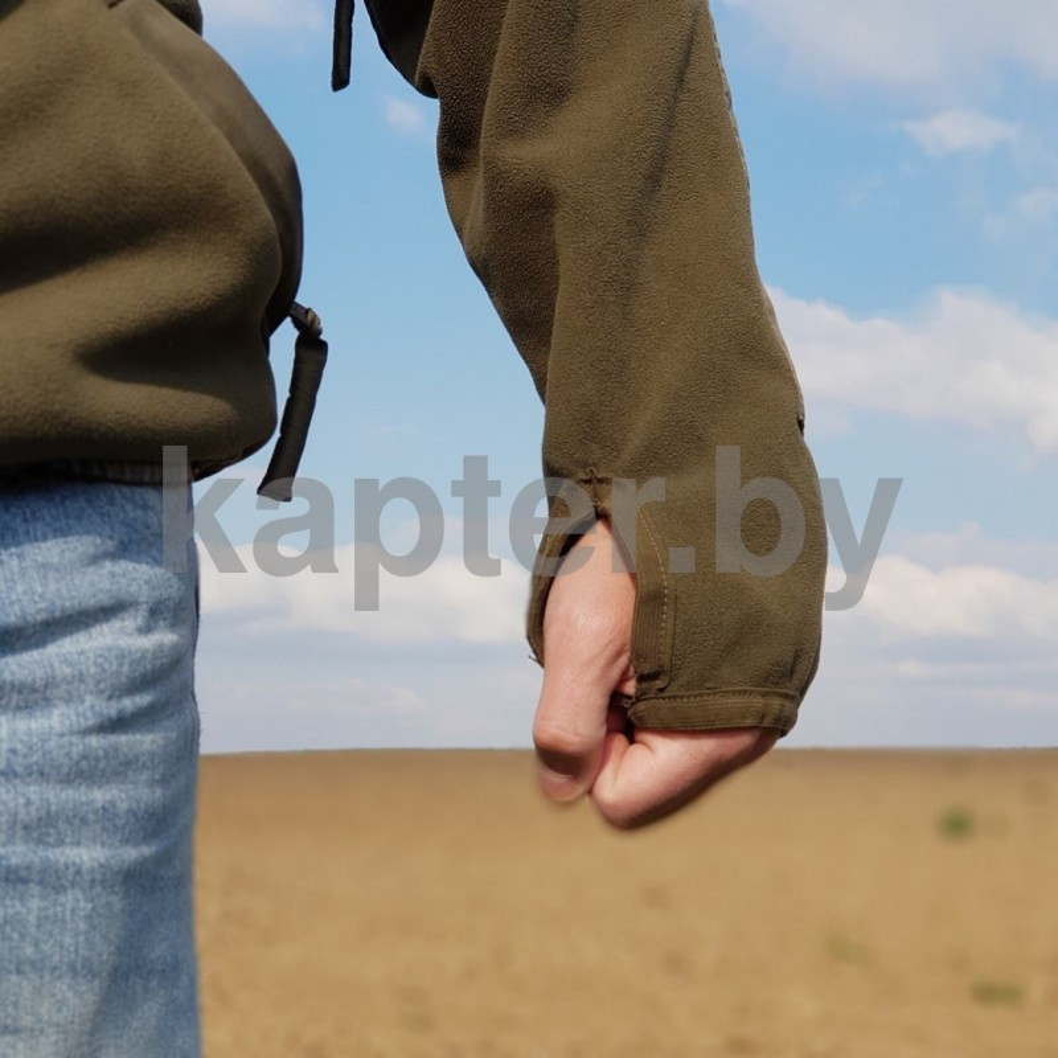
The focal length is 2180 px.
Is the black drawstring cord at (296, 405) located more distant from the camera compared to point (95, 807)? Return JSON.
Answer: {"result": true}
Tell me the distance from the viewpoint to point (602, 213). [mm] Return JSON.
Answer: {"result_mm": 767}
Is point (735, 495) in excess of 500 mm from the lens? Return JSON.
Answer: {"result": true}
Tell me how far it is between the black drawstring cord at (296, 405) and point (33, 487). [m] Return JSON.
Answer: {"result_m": 0.159}
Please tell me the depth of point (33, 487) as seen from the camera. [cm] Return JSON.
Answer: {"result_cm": 70.0}
